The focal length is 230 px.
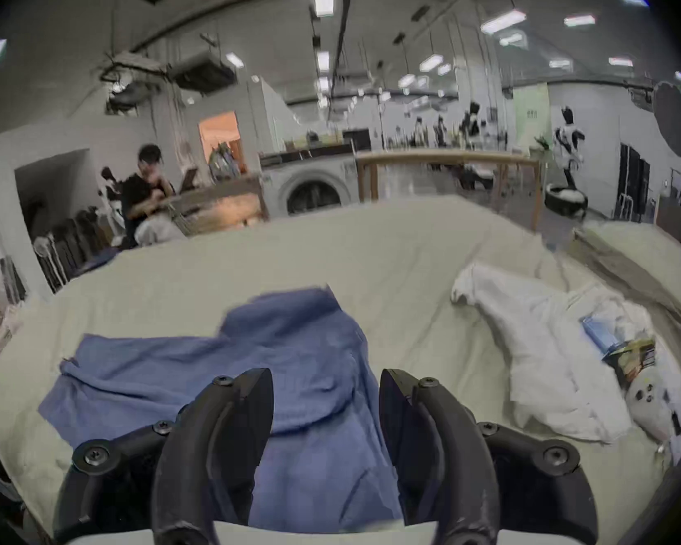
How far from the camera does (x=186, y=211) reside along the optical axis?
1.53 meters

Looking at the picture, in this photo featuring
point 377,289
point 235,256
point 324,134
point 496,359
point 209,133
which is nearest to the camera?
point 496,359

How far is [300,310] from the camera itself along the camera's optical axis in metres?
0.35

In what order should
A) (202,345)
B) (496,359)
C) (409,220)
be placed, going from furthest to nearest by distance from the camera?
(409,220)
(202,345)
(496,359)

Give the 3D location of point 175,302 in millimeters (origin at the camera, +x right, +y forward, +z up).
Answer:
(-376, 445, -70)

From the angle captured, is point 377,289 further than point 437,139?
No

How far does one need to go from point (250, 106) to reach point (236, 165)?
5.08m

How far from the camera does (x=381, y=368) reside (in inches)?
10.76

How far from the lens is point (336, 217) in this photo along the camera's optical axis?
82.0 centimetres

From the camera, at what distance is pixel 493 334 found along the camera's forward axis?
28.0 centimetres

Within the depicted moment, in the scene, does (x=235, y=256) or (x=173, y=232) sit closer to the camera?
(x=235, y=256)

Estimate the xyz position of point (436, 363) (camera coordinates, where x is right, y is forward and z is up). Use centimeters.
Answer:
(12.2, 26.5, -11.4)

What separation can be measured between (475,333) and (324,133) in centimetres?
806.5

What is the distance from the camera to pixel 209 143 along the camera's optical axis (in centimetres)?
512.0

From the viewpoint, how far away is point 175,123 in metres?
4.16

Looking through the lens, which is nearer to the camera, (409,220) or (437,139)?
(409,220)

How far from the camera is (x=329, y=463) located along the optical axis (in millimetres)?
177

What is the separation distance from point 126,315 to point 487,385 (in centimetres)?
72.2

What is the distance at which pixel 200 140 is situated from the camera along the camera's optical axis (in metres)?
4.92

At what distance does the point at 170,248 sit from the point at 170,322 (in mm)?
614

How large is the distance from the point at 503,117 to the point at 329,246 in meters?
6.92

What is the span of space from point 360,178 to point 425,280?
1.16m

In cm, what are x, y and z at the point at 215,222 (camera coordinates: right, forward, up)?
(-96.9, 162.1, 39.3)
